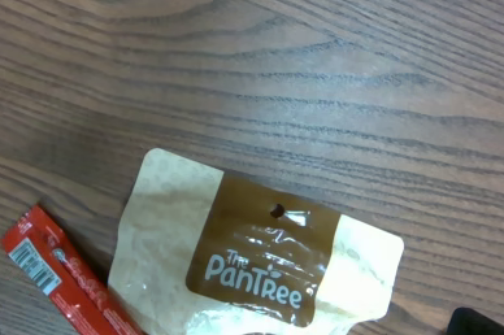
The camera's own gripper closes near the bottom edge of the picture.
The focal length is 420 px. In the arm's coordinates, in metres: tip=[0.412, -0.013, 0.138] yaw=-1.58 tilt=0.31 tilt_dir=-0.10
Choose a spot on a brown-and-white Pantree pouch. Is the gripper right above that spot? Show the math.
Brown-and-white Pantree pouch: pixel (248, 274)
Spot straight below the gripper: (205, 210)
Error right in the image: about 0.023 m
Error up in the image: about -0.032 m
Image right, in the arm's axes = (cos(yaw), sin(yaw)) = (cos(-1.58), sin(-1.58)) = (-0.009, -1.000)
Image up, in the arm's axes = (-sin(yaw), cos(yaw)) = (1.000, -0.009)
Move = error right * image right + error up * image up = 0.023 * (-0.009, -1.000) + (-0.032) * (1.000, -0.009) = (-0.032, -0.023) m
New position = tip + move = (0.412, -0.013) + (-0.032, -0.023) = (0.380, -0.036) m
Length of the move = sqrt((-0.032)^2 + (-0.023)^2) = 0.039 m
Lined up (within 0.02 m)? 0.039 >= 0.02, so no
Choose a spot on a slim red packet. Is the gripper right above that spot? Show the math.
Slim red packet: pixel (38, 247)
Spot straight below the gripper: (205, 210)
Error right in the image: about -0.092 m
Error up in the image: about -0.023 m
Image right, in the arm's axes = (cos(yaw), sin(yaw)) = (cos(-1.58), sin(-1.58)) = (-0.009, -1.000)
Image up, in the arm's axes = (-sin(yaw), cos(yaw)) = (1.000, -0.009)
Move = error right * image right + error up * image up = -0.092 * (-0.009, -1.000) + (-0.023) * (1.000, -0.009) = (-0.022, 0.092) m
New position = tip + move = (0.412, -0.013) + (-0.022, 0.092) = (0.390, 0.079) m
Length of the move = sqrt((-0.022)^2 + 0.092^2) = 0.095 m
Lined up (within 0.02 m)? 0.095 >= 0.02, so no
